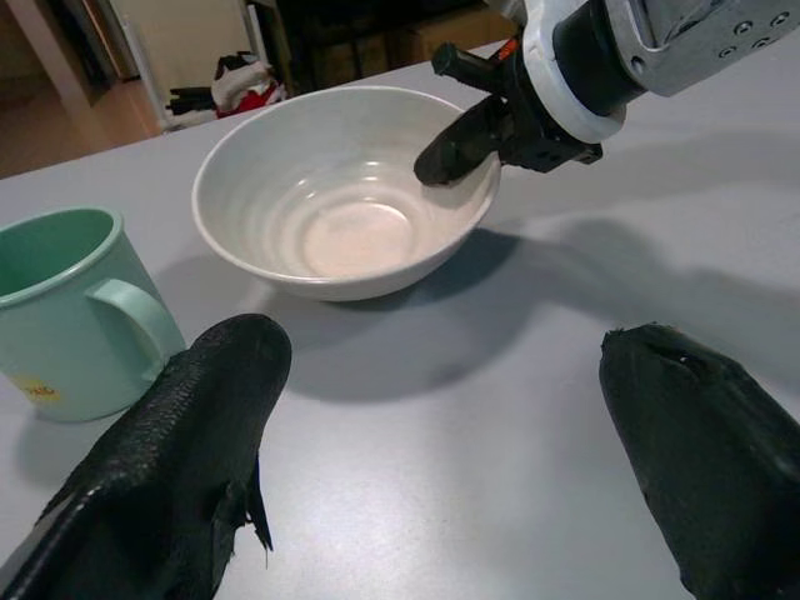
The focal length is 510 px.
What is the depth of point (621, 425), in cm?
9.5
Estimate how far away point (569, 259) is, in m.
0.303
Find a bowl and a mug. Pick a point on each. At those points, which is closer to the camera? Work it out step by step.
Bowl: at (309, 199), depth: about 34.3 cm
Mug: at (90, 334), depth: about 22.2 cm
Depths: 22.2 < 34.3
Answer: mug
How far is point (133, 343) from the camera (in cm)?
24.2
